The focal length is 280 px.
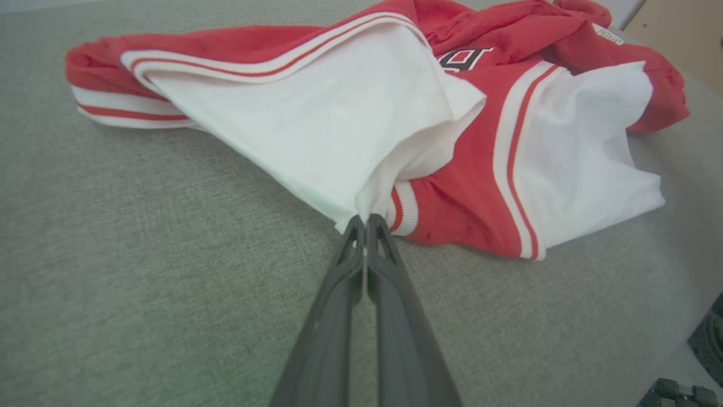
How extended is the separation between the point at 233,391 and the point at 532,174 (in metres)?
0.18

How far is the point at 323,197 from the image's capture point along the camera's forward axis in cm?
11.5

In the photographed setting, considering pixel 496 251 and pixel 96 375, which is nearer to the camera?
pixel 96 375

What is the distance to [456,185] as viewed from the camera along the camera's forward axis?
0.437 feet

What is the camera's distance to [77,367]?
89 mm

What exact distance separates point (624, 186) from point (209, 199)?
0.26 meters

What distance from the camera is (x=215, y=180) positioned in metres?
0.13

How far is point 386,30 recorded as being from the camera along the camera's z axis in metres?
0.15

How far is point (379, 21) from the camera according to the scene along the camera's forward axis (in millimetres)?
144

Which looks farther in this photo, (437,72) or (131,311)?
(437,72)

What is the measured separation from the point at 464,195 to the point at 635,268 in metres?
0.13

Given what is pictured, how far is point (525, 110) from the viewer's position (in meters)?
0.16

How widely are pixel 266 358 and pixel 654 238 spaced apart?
247mm

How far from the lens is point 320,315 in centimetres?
6.6

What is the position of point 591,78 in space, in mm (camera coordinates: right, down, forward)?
(138, -83, 158)

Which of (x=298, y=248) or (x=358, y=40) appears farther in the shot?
(x=358, y=40)

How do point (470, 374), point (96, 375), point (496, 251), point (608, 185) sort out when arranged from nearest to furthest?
point (96, 375) < point (470, 374) < point (496, 251) < point (608, 185)

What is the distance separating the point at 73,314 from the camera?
96 mm

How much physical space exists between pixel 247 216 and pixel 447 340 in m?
0.11

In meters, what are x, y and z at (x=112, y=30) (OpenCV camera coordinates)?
(-0.188, -0.140, 0.191)

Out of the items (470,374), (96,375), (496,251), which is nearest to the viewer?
(96,375)

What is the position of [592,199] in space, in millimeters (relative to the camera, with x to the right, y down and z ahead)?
(143, -11, 166)

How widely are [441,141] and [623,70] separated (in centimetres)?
12.9
